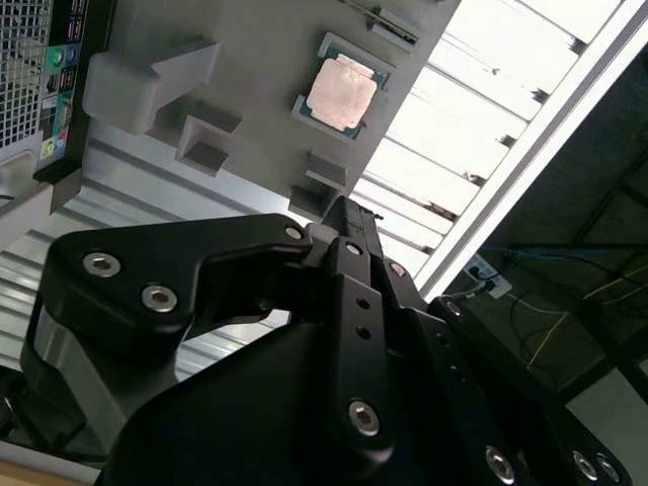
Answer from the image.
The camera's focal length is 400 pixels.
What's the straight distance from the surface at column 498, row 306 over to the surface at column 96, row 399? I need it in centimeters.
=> 154.1 cm
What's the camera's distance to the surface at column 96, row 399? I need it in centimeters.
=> 6.6 cm
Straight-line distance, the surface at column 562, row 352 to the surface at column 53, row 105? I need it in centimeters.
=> 178.1 cm
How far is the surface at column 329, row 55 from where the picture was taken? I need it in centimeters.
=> 28.2 cm
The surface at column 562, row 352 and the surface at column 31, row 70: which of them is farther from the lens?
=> The surface at column 562, row 352
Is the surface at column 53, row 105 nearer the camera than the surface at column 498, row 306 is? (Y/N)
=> Y
